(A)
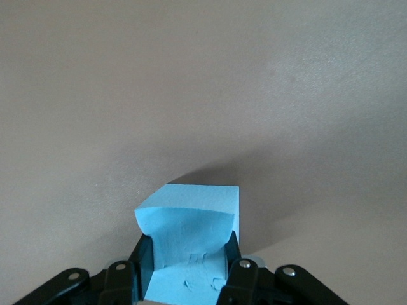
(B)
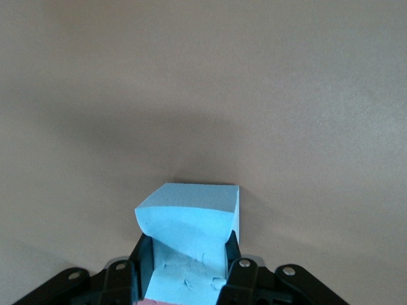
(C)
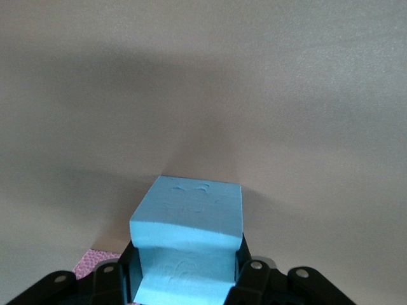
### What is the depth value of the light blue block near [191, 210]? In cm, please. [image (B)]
approx. 13.2cm

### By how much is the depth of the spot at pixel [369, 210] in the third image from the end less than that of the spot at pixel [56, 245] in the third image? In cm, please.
3.8cm

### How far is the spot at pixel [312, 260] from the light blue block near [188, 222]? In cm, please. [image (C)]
approx. 12.3cm

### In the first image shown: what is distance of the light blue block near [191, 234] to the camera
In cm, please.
approx. 13.3cm

